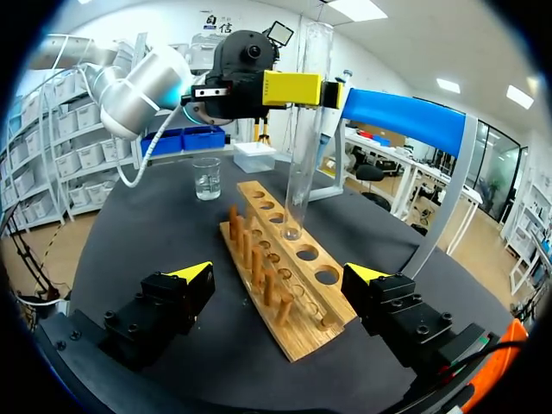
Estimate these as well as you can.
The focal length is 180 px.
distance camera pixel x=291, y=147 2.73 m.
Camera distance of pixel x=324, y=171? 2.28 m.
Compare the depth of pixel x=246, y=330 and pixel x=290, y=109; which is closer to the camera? Pixel x=246, y=330.
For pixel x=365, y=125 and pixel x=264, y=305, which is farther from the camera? Pixel x=365, y=125.
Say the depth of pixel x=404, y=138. 2.84 m.
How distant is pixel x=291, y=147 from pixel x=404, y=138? 2.33 m.
